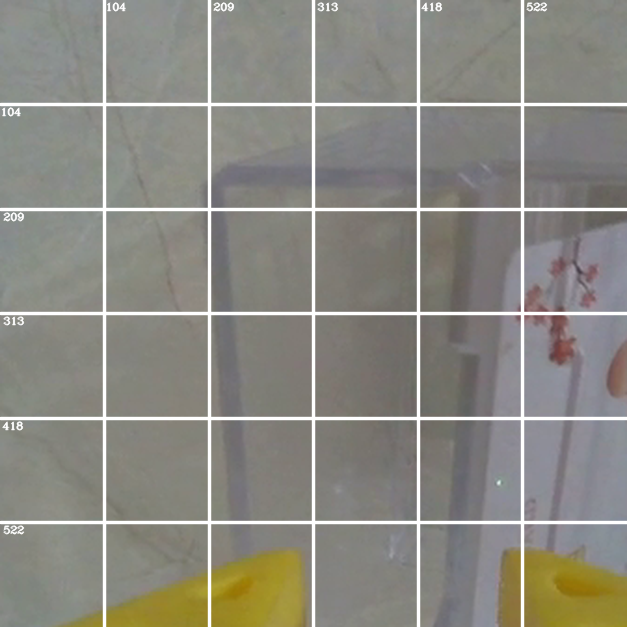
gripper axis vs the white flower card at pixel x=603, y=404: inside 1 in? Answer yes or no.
No.

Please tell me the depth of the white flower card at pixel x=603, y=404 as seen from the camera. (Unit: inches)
Roughly 5.5 in.

